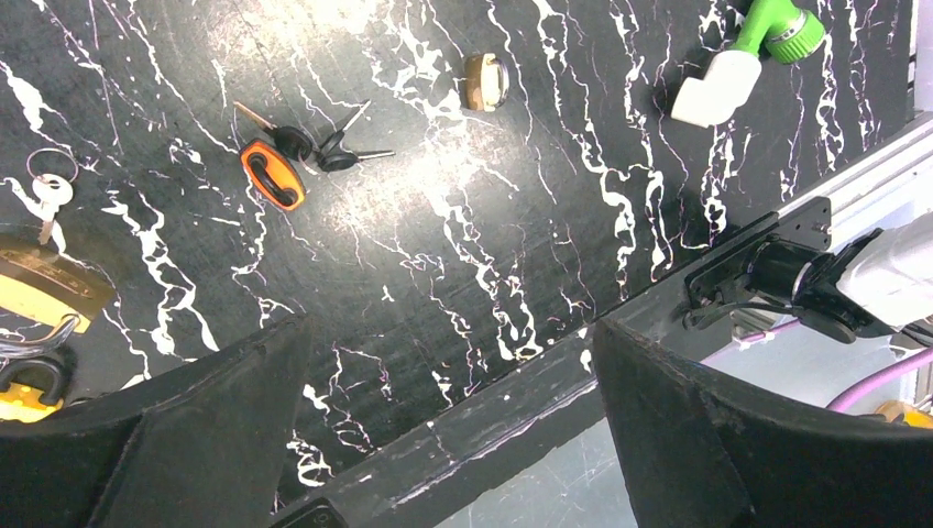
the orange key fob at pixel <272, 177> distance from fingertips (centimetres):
18
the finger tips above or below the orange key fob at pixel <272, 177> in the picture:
below
